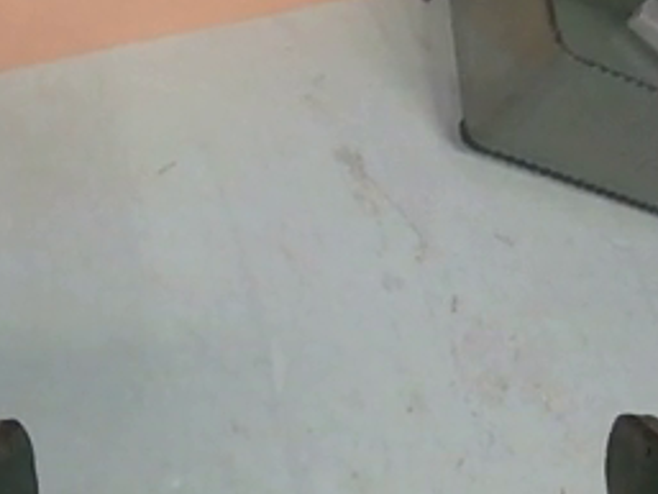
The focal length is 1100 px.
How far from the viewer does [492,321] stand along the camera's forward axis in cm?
32.8

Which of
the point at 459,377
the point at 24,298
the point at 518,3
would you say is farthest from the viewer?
the point at 518,3

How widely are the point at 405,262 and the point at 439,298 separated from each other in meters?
0.014

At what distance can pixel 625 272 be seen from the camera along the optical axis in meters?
0.374

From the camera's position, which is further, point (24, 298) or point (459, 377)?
point (459, 377)

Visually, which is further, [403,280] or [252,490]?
[403,280]

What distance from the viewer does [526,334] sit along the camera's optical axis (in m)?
0.334

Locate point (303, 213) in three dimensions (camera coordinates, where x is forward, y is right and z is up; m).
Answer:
(0.311, -0.007, 0.009)

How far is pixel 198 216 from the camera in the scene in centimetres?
29.1

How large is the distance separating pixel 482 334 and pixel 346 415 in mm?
61

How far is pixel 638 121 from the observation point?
348mm

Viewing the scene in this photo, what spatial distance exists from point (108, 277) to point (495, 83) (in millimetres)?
143

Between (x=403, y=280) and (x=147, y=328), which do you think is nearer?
(x=147, y=328)

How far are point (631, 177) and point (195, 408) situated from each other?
0.186m

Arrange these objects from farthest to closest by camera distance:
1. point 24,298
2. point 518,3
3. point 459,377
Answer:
1. point 518,3
2. point 459,377
3. point 24,298

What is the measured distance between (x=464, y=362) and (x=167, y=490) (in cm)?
10.4

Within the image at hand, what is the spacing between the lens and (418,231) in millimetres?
332

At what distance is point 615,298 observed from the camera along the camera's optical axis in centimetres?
36.5

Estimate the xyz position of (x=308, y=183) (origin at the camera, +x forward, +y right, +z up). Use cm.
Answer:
(31.8, -0.6, 1.8)

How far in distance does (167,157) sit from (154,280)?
0.039 m

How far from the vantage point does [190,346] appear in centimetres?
27.0

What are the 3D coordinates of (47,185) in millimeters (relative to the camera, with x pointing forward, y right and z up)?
(272, -69, 15)

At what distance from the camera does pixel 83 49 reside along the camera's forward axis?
0.297 metres
